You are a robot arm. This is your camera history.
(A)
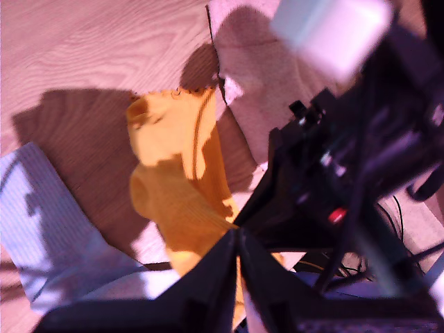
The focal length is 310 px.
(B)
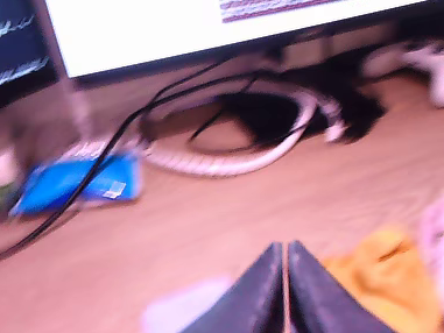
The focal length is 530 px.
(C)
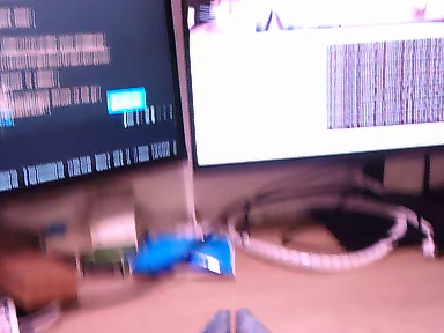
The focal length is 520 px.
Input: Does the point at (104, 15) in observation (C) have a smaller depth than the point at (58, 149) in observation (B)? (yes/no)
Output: Yes.
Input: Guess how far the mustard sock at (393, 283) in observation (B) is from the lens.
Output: 382 millimetres.
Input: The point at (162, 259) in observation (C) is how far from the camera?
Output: 477 millimetres.
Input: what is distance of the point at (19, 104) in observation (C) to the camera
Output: 480 millimetres.
